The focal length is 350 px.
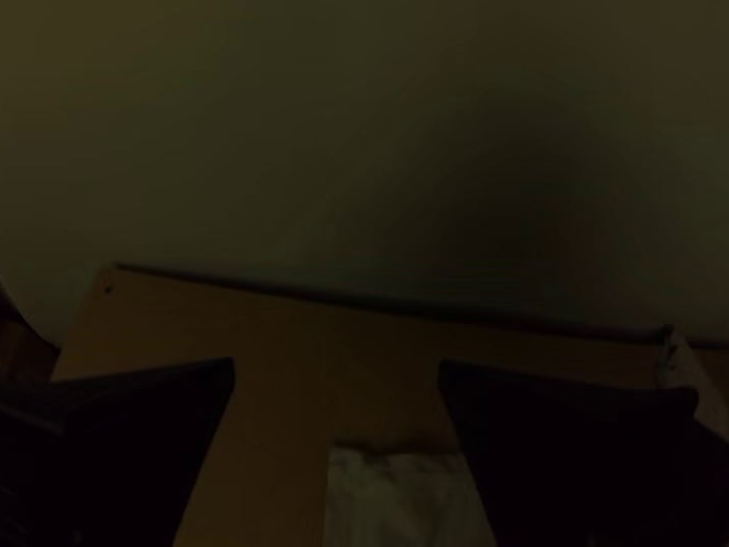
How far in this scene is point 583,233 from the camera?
0.874 feet

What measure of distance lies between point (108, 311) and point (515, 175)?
14.30 inches

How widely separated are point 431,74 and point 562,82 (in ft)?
0.286

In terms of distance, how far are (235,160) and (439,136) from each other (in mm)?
143

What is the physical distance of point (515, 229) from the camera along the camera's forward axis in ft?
0.882

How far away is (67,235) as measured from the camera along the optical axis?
0.286m

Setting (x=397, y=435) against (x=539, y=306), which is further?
(x=539, y=306)

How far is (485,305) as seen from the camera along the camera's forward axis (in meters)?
0.344

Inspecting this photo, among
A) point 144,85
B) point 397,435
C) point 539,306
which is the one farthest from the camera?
point 539,306

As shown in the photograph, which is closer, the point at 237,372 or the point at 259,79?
the point at 259,79

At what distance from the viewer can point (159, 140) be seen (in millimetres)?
213

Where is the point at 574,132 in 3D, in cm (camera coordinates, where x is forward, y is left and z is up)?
(19.8, -14.8, 9.8)

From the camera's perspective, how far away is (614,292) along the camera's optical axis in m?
0.327

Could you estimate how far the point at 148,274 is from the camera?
0.322 meters

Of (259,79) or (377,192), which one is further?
(377,192)

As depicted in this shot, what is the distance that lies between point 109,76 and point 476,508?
416 mm

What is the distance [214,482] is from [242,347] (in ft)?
0.369

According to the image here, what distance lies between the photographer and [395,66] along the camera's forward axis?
7.02 inches

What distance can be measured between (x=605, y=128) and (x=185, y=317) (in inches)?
14.51

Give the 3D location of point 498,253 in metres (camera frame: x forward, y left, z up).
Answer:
(0.290, -0.117, 0.017)

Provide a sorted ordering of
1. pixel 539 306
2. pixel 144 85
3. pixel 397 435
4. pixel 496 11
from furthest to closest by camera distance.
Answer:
pixel 539 306, pixel 397 435, pixel 144 85, pixel 496 11

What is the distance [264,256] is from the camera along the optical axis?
0.302 metres

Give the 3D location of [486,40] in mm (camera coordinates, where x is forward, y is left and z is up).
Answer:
(160, -73, 134)
